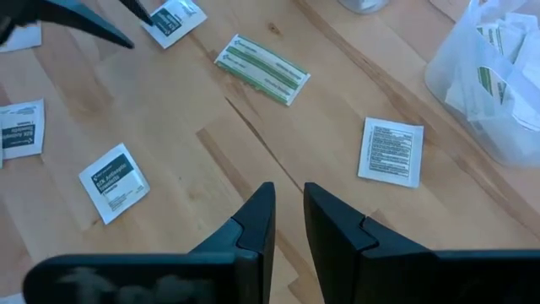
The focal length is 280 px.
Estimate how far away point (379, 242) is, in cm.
6.2
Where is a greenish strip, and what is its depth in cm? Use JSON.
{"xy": [251, 59], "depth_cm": 27.2}
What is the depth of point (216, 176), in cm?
24.6
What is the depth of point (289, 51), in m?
0.274
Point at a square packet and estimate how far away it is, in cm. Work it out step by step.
Location: (391, 154)
Opposite edges: (361, 148), (421, 157)
Apparent span = sqrt((421 - 361)**2 + (157 - 148)**2) = 61 px
Physical span ~ 5.2 cm
Distance from the camera = focal length * physical span / apparent span = 280 * 5.2 / 61 = 23.9 cm
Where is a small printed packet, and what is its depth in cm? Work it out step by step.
Location: (113, 181)
Opposite edges: (91, 198), (137, 167)
Apparent span = sqrt((137 - 91)**2 + (198 - 167)**2) = 55 px
Physical span ~ 4.9 cm
Distance from the camera = focal length * physical span / apparent span = 280 * 4.9 / 55 = 24.9 cm
